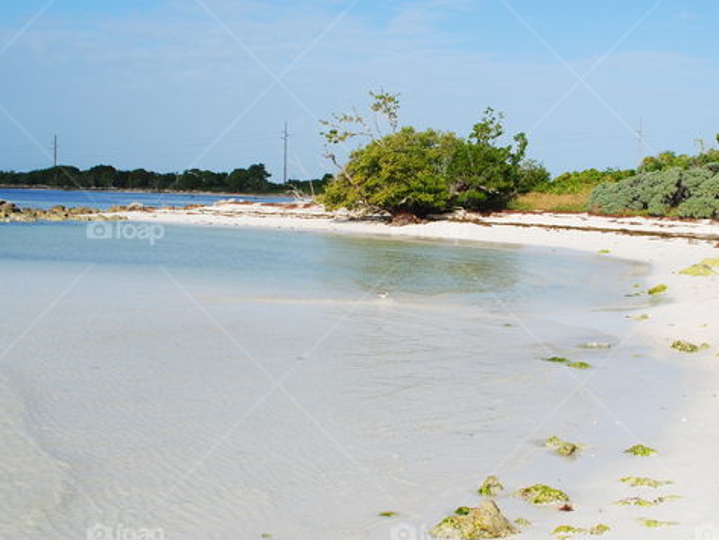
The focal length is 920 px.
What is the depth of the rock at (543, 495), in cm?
670.3
